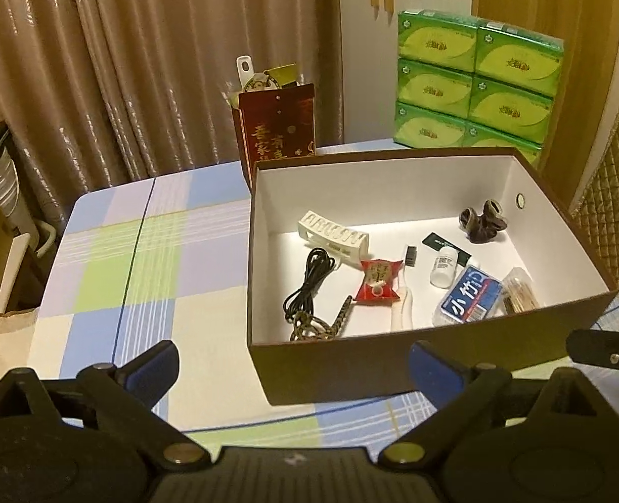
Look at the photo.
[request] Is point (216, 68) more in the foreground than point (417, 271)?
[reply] No
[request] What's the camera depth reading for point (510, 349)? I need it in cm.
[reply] 30.3 centimeters
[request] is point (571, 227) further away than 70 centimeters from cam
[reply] No
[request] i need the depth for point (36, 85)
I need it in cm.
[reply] 104.9 centimeters
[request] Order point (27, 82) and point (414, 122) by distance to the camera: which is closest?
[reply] Point (414, 122)
